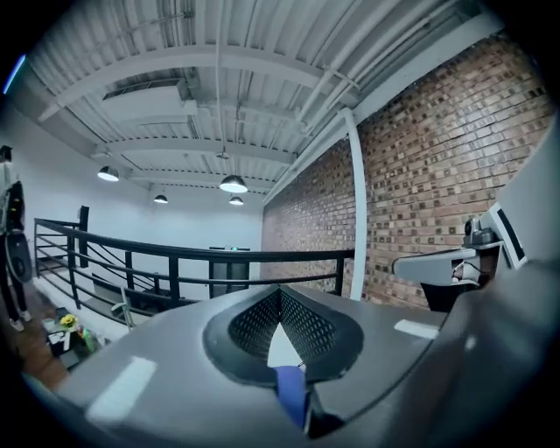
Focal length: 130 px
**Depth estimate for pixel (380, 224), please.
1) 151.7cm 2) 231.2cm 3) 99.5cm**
3)

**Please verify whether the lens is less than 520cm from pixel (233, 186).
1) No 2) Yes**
2)

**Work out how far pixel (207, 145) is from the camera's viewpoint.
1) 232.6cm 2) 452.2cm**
1)

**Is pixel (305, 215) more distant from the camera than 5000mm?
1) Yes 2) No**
2)

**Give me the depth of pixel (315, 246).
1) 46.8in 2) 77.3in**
2)

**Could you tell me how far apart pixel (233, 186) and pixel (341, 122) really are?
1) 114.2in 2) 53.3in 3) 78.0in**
3)

